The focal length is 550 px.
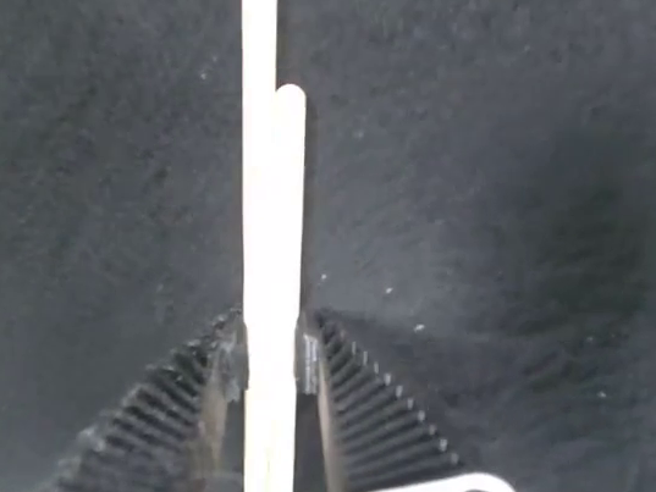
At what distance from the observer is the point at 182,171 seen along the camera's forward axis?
109mm

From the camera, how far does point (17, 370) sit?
0.399ft

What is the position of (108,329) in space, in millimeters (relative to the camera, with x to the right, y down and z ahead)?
(-48, 18, 120)

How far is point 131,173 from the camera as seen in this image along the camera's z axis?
0.356 ft

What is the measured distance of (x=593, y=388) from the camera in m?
0.133

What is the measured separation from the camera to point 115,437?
8.8cm

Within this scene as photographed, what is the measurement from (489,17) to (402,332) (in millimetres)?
66

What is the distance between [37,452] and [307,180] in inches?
3.62

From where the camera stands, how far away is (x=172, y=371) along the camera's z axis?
101 millimetres

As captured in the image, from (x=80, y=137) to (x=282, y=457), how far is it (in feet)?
0.268

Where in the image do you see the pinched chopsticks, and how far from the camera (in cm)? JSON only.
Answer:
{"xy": [271, 215], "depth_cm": 11.3}

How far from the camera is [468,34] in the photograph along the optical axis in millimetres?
105

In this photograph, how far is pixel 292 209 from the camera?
114 mm

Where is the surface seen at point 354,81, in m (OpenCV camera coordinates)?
(0.005, -0.031, 0.106)

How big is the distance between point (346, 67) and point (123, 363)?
0.260 ft
